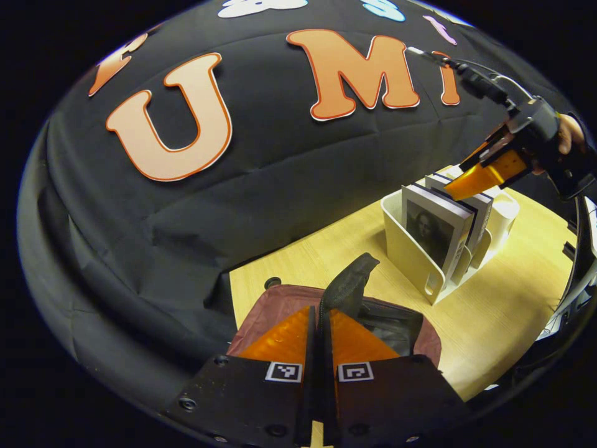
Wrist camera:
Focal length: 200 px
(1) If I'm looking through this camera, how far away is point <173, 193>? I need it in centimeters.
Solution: Roughly 41.7 cm.
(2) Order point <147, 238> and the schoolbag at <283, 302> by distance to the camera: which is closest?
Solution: The schoolbag at <283, 302>.
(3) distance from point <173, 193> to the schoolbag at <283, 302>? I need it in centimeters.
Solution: Roughly 38.9 cm.
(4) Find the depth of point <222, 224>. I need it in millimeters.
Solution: Roughly 524 mm.
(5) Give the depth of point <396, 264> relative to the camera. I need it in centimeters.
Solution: Roughly 47.0 cm.
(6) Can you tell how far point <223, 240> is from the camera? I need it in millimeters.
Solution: Roughly 561 mm.
